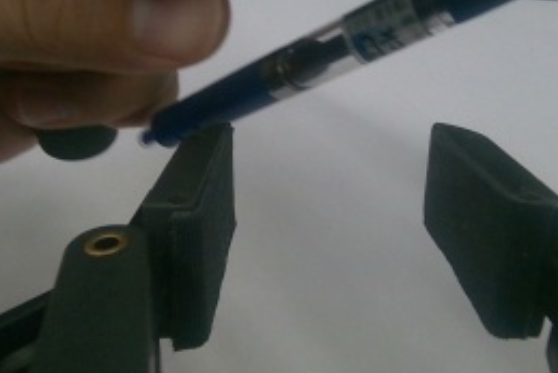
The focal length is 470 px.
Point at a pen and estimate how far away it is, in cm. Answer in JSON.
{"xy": [436, 1], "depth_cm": 8.6}
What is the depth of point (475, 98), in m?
0.269
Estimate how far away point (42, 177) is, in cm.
26.8
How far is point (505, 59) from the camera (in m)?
0.293
